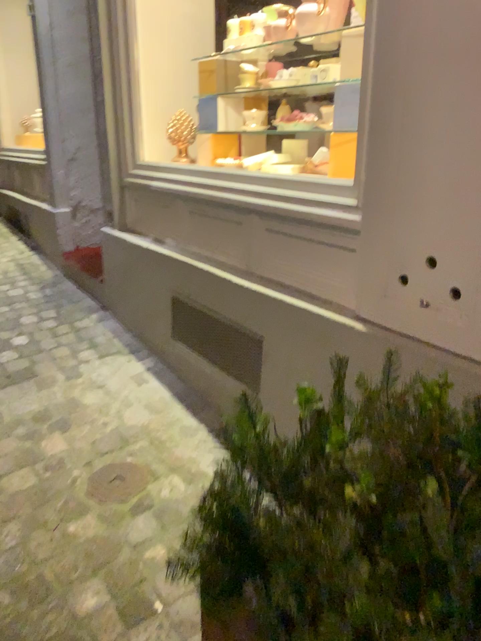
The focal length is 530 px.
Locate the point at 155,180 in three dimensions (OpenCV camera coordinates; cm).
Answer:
(-37, -58, 232)

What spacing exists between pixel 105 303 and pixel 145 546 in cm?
166

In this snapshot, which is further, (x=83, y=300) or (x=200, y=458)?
(x=83, y=300)

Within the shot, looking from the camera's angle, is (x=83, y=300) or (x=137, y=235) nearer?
(x=137, y=235)

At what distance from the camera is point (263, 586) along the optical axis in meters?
0.79

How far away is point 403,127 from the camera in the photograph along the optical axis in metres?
1.22

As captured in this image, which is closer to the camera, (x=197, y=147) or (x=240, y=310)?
(x=240, y=310)

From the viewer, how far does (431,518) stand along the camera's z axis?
700mm

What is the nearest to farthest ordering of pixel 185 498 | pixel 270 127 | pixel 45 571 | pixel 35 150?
pixel 45 571 < pixel 185 498 < pixel 270 127 < pixel 35 150

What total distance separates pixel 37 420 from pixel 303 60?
168 centimetres

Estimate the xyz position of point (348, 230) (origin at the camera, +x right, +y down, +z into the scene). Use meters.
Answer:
(0.30, -0.23, 1.46)

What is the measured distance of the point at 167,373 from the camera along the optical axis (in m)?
2.37

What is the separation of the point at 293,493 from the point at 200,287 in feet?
4.11

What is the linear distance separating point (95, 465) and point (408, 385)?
1205mm

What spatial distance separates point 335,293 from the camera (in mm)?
1551

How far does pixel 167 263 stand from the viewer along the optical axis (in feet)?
7.27

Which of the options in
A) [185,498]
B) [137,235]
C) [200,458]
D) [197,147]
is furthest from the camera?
[137,235]

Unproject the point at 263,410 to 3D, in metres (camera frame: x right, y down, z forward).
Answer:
(0.08, 0.33, 1.82)

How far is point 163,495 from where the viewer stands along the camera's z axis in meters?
1.69

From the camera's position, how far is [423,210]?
121 cm

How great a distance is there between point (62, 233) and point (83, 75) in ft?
3.20

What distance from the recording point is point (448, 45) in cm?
109

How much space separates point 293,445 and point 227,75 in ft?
6.18
